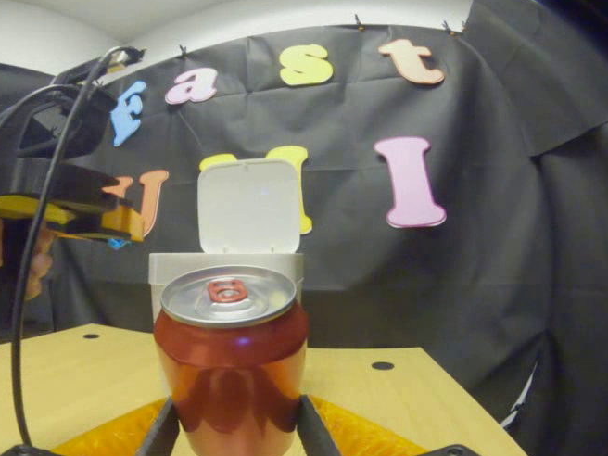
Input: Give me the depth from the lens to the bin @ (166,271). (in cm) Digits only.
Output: 33.5
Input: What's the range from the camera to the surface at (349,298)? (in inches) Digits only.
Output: 30.1
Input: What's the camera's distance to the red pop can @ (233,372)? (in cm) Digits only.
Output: 8.7
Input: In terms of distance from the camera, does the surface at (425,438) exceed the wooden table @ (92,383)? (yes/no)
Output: no
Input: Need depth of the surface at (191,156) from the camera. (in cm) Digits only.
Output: 92.8
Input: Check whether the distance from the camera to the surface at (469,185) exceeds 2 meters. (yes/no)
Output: no
